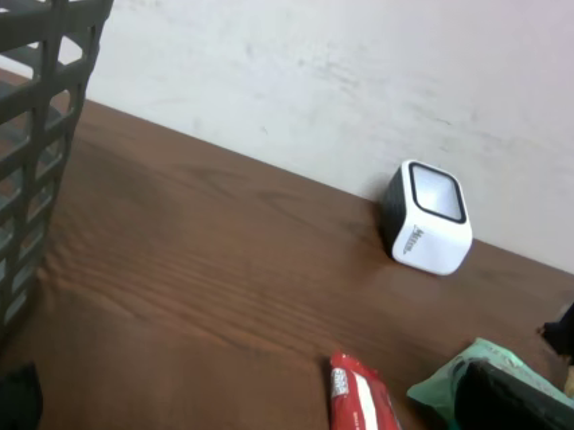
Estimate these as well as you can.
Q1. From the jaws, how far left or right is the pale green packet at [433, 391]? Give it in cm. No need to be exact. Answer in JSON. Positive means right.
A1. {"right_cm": 15}

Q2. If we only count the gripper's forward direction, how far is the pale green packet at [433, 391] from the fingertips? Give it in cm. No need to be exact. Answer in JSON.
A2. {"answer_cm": 18}

